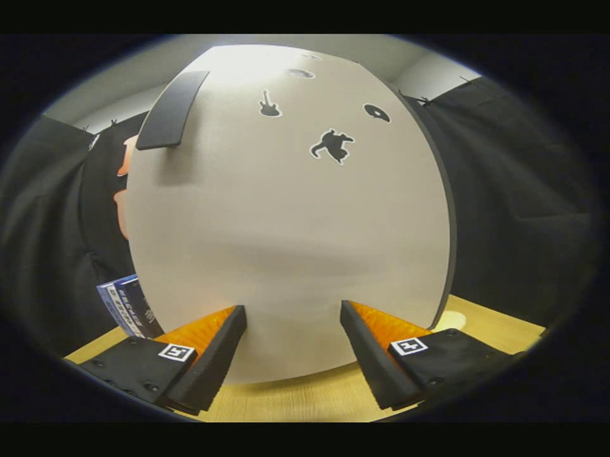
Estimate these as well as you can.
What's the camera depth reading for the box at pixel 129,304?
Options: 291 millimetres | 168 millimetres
291 millimetres
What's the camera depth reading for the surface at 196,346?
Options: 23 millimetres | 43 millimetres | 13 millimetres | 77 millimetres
77 millimetres
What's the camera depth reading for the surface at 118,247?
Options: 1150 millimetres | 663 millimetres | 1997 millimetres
663 millimetres
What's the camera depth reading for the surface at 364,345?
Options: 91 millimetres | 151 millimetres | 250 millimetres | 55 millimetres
91 millimetres
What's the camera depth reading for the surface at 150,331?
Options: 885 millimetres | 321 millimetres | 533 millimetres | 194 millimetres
321 millimetres
